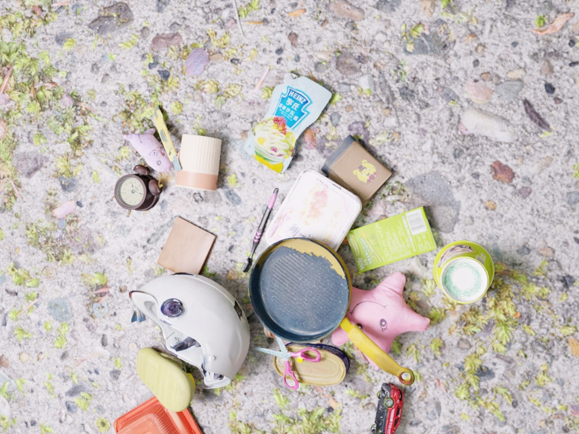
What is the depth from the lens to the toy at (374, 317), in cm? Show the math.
Opposite edges: (331, 341), (404, 300)
Physical size parallel to the image plane ≈ 15.8 cm
Size in the image = √((404 − 331)² + (341 − 300)²) = 84 px
Focal length ≈ 550 px
Distance from the camera = focal length × physical size / size in the image = 550 × 15.8 / 84 = 103.5 cm
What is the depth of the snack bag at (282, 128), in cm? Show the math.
Opposite edges: (310, 78), (258, 161)
Physical size parallel to the image plane ≈ 19.4 cm
Size in the image = √((310 − 258)² + (161 − 78)²) = 98 px
Distance from the camera = focal length × physical size / size in the image = 550 × 19.4 / 98 = 108.9 cm
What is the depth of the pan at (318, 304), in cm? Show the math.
Opposite edges: (313, 239), (403, 384)
Physical size parallel to the image plane ≈ 30.9 cm
Size in the image = √((403 − 313)² + (384 − 239)²) = 171 px
Distance from the camera = focal length × physical size / size in the image = 550 × 30.9 / 171 = 99.4 cm
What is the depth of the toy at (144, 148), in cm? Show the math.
Opposite edges: (131, 133), (165, 172)
Physical size parallel to the image plane ≈ 10.7 cm
Size in the image = √((165 − 131)² + (172 − 133)²) = 52 px
Distance from the camera = focal length × physical size / size in the image = 550 × 10.7 / 52 = 113.2 cm
